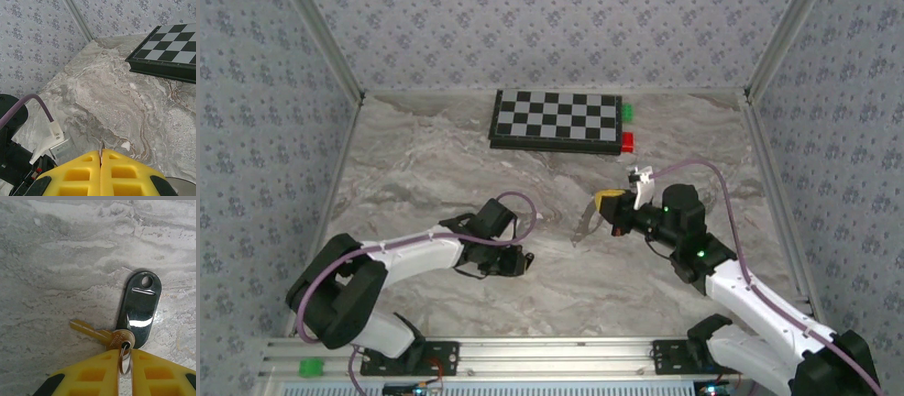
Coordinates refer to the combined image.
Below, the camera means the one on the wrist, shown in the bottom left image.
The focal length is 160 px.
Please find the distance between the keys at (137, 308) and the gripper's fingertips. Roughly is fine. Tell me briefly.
It measures 0.03 metres.
